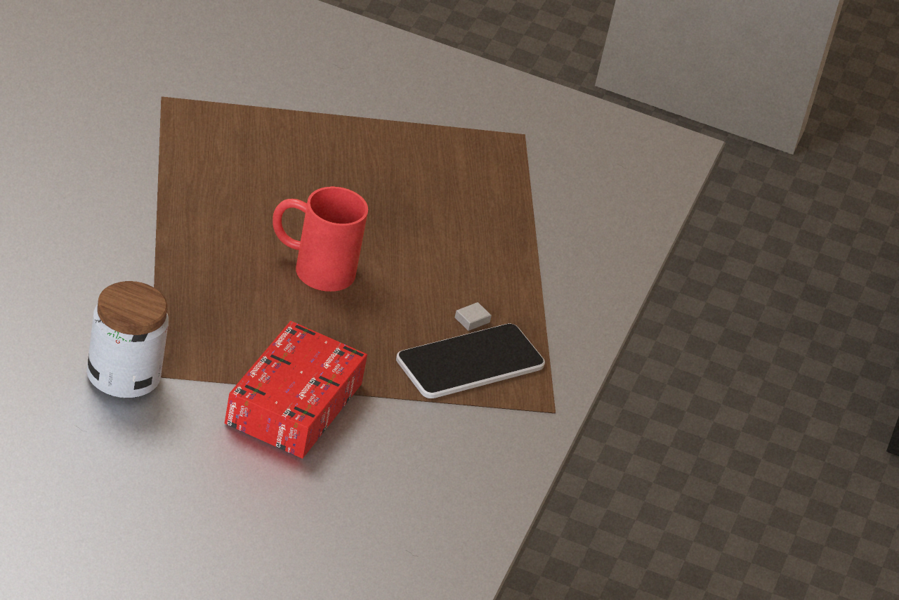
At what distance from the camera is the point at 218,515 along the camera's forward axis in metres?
3.095

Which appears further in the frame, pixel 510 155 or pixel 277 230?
pixel 510 155

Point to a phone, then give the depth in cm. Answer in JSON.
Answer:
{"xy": [470, 360], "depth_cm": 332.6}

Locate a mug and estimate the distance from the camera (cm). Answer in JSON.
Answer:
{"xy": [326, 237], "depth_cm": 334.0}

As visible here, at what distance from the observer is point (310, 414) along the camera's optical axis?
10.384 feet

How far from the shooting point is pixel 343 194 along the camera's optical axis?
133.10 inches

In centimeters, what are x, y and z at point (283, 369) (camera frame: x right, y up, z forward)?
(-17.3, -7.3, 321.0)

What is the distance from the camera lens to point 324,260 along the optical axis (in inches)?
132.27

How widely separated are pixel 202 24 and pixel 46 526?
35.06 inches

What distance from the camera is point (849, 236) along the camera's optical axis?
512.2 centimetres

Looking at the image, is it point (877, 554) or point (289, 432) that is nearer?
point (289, 432)

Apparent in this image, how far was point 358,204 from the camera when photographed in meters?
3.376

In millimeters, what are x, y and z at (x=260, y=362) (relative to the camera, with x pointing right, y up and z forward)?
(-197, -65, 3213)

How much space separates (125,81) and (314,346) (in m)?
0.538

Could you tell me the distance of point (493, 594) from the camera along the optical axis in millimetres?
3075

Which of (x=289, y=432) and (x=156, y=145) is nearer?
(x=289, y=432)

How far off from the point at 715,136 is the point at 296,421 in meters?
2.244

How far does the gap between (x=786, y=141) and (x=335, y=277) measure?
2.019 m

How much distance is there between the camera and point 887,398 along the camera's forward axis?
15.808ft
